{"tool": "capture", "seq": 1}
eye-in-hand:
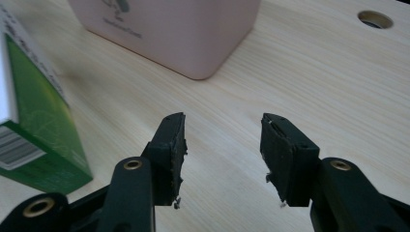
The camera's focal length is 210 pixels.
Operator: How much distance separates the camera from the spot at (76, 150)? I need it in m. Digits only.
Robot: 0.167
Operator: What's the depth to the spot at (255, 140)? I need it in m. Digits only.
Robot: 0.195
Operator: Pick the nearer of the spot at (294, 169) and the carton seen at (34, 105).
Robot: spot at (294, 169)
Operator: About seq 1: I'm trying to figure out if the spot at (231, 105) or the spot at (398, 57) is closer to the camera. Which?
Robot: spot at (231, 105)
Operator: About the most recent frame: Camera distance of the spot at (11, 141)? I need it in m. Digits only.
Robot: 0.109
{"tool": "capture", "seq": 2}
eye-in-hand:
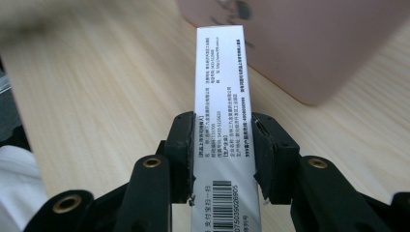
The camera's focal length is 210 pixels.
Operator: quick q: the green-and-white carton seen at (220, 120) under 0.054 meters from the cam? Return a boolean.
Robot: False
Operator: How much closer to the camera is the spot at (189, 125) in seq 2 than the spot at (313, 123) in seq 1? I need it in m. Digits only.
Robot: 0.118
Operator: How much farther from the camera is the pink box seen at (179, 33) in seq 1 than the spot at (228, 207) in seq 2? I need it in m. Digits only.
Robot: 0.110
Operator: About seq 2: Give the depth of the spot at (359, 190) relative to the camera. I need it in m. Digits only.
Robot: 0.166
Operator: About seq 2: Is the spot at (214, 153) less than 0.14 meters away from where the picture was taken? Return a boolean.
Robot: True
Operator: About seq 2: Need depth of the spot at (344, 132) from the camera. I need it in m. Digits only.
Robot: 0.186
